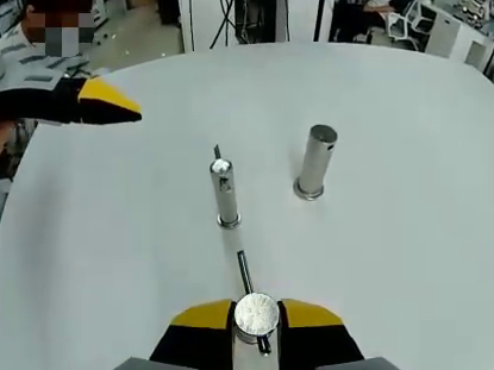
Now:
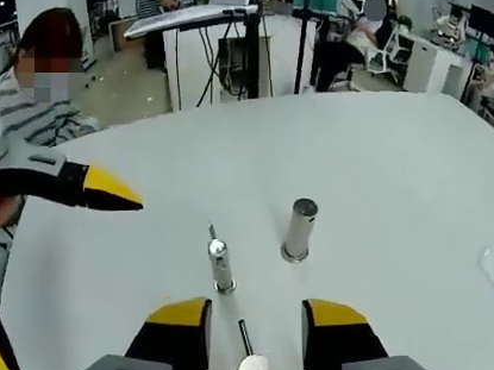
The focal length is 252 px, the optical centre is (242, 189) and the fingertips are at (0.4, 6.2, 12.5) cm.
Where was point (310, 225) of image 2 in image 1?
[328, 156]
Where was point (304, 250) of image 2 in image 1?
[319, 187]
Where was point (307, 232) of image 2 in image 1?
[324, 164]
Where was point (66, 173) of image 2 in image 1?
[61, 86]
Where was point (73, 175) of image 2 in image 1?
[69, 88]
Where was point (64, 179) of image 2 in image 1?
[60, 92]
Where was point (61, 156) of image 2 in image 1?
[58, 74]
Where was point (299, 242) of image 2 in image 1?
[314, 178]
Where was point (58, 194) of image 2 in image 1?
[54, 113]
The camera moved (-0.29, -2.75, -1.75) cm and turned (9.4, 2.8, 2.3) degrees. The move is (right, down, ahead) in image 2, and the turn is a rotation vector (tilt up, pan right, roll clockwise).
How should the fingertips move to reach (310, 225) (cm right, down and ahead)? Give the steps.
In image 1: (328, 156)
Lens distortion: too large to triangulate
Depth by eye ≈ 19.4 cm
Right of the camera ≈ 5.4 cm
Down from the camera ≈ 2.9 cm
Offset = (right, down, depth) − fingertips = (5.4, 2.9, 19.4) − (0.4, 6.2, 12.5) = (5.0, -3.3, 6.9) cm
Between the fingers? no
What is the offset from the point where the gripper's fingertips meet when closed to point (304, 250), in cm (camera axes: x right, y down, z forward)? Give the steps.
In image 1: (319, 187)
Lens distortion: too large to triangulate
Depth by eye ≈ 22.1 cm
Right of the camera ≈ 5.6 cm
Down from the camera ≈ 5.6 cm
Offset = (right, down, depth) − fingertips = (5.6, 5.6, 22.1) − (0.4, 6.2, 12.5) = (5.2, -0.6, 9.6) cm
Between the fingers? no
